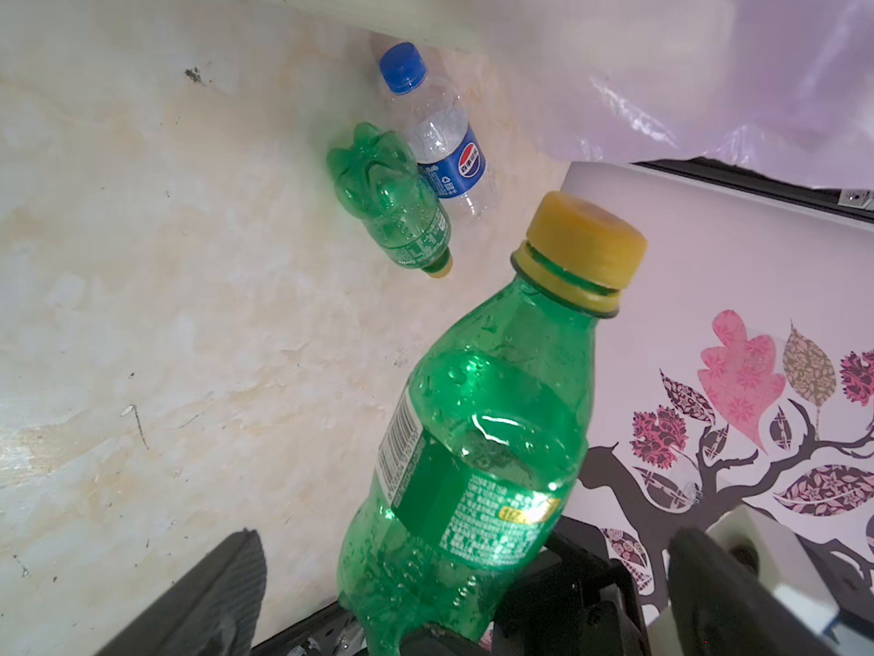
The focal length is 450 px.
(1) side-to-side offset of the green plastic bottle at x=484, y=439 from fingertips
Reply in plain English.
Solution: From here, 8 mm right.
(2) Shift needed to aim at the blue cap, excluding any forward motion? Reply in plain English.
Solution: Shift it 38 mm left and 82 mm up.
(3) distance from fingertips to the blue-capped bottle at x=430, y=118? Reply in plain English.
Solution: It's 315 mm.
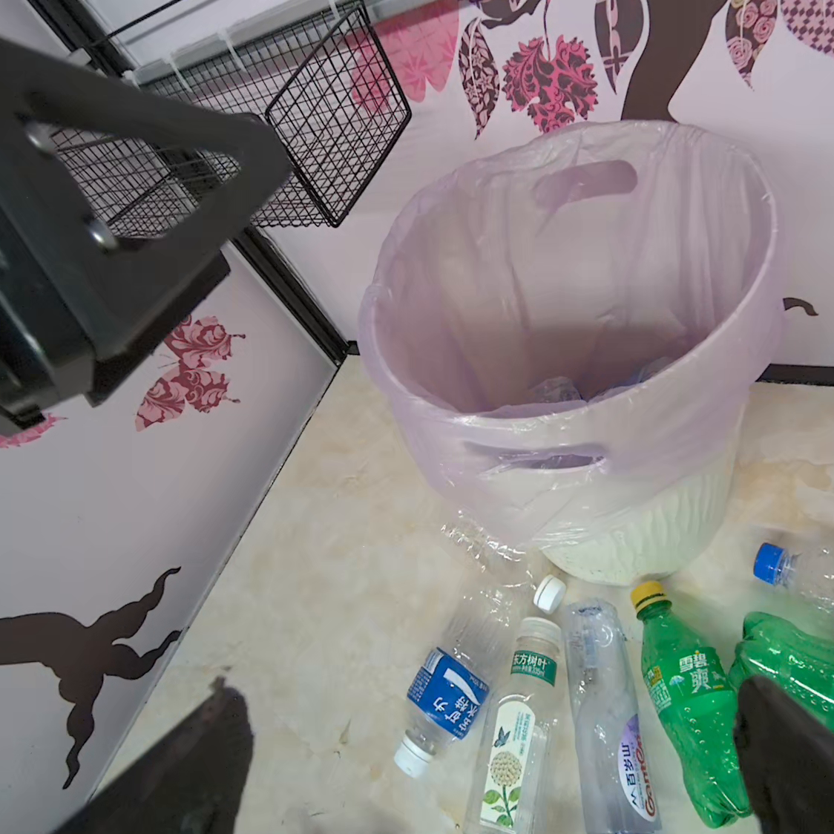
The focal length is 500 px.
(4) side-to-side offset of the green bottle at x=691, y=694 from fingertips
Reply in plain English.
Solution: From here, 152 mm right.
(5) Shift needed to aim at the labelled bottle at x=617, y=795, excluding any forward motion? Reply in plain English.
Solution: Shift it 94 mm right and 298 mm down.
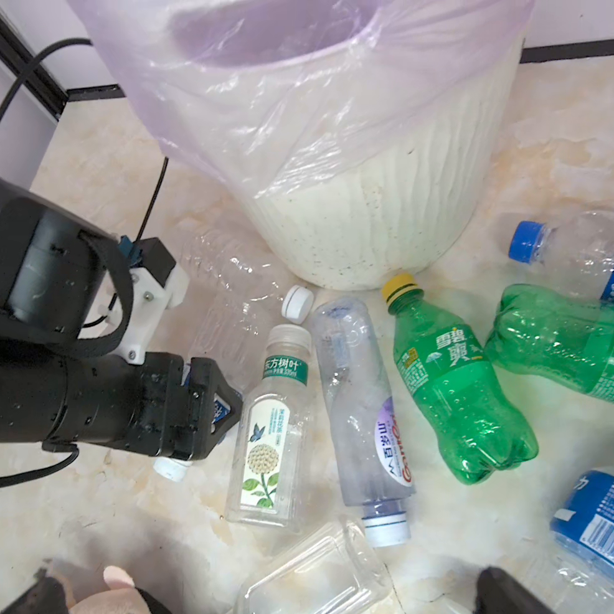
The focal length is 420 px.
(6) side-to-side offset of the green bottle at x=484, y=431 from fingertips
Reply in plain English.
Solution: From here, 147 mm right.
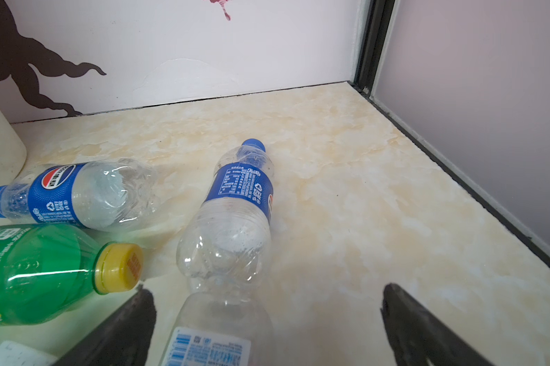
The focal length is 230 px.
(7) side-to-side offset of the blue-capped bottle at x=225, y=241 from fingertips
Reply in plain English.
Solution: From here, 25 mm left.
